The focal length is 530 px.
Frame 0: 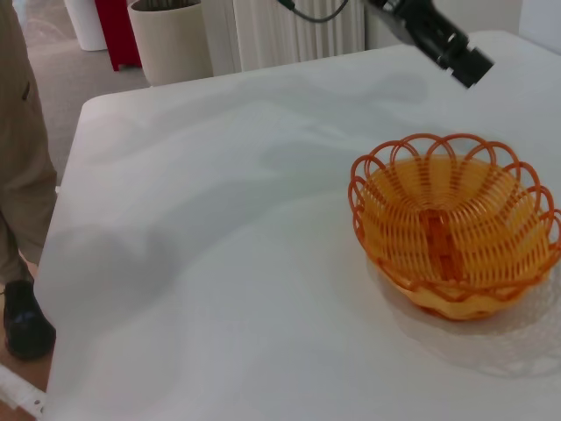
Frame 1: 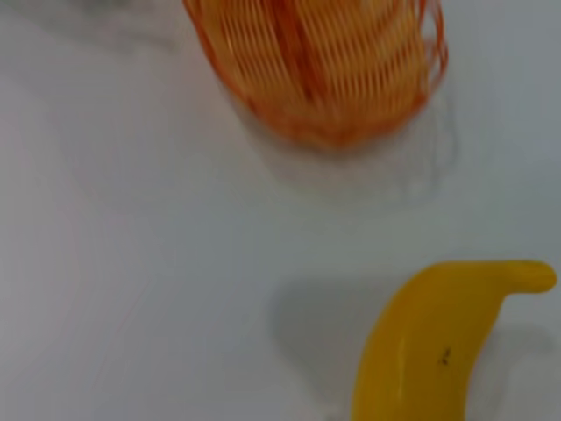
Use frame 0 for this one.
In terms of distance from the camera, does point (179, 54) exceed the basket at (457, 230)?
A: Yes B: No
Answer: A
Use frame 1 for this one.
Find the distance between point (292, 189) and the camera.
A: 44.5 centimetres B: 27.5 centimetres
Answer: B
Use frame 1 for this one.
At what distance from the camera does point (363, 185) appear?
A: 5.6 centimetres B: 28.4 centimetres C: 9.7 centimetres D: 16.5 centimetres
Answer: B
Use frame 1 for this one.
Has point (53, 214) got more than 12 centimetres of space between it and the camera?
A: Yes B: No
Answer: A
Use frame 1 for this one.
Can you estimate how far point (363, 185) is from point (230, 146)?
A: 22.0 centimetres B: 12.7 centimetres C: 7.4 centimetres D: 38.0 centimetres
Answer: C
